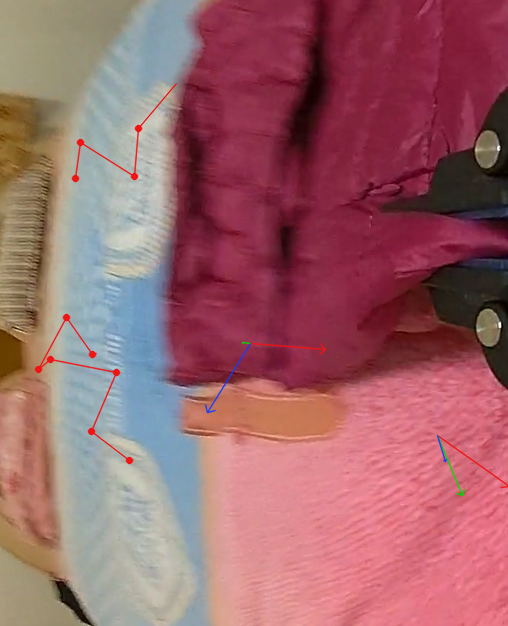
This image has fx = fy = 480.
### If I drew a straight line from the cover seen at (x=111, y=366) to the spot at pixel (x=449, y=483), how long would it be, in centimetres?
~64.2 centimetres

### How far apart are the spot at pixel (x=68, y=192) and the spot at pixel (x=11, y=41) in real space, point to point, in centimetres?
~117.4 centimetres

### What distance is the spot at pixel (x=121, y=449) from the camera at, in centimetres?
~73.9 centimetres

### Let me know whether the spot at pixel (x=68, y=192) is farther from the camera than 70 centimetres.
yes

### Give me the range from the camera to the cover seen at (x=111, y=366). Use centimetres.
~78.7 centimetres

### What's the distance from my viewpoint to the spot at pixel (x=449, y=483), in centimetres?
~25.0 centimetres

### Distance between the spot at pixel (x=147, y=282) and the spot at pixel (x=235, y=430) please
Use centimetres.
~28.9 centimetres

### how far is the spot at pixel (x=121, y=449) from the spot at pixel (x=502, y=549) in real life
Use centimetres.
~63.7 centimetres

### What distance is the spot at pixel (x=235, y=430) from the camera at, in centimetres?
~45.7 centimetres

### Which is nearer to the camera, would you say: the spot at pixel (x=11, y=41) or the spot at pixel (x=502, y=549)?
the spot at pixel (x=502, y=549)

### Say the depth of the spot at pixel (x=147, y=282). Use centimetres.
~66.1 centimetres

